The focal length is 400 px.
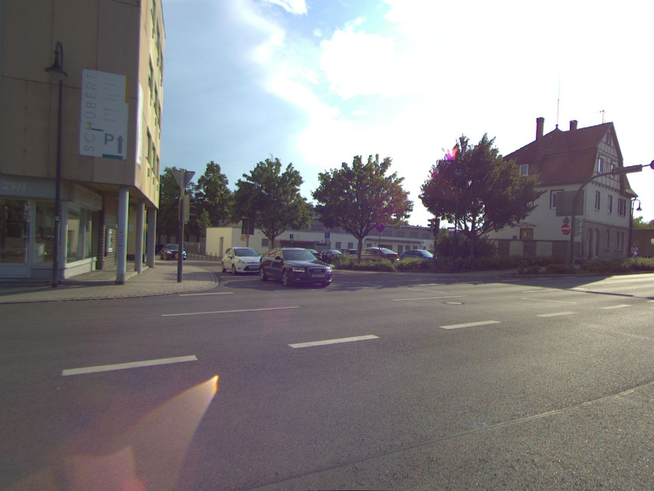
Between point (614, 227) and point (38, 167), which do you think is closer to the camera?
point (38, 167)

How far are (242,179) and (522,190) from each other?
78.1 ft

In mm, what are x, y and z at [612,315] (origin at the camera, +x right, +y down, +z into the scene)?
(6417, 1518, 8645)

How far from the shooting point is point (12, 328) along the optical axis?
717 centimetres

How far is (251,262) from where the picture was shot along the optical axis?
21252 millimetres

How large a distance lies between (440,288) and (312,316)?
7329 millimetres

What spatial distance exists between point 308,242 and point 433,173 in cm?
2007

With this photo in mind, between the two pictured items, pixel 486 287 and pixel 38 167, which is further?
pixel 486 287

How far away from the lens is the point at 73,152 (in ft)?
41.5

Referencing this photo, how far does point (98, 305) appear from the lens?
971 cm

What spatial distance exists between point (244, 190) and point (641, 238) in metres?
68.5

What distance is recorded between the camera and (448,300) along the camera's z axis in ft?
36.0

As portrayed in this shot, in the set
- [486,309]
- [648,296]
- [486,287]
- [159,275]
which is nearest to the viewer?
[486,309]

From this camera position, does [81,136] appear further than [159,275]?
No

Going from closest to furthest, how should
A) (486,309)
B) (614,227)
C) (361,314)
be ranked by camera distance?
(361,314) < (486,309) < (614,227)

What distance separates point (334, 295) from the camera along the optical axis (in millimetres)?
11710

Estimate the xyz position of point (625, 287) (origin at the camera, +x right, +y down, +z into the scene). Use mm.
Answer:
(11828, 1601, 15208)

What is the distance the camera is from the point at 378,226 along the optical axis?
2728cm

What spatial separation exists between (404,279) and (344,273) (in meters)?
4.38

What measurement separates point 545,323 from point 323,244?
39907 mm

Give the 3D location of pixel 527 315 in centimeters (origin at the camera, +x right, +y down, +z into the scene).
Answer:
(439, 147, 850)

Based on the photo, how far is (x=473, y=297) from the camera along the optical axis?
38.1 feet

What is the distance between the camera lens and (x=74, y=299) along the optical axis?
1060 centimetres
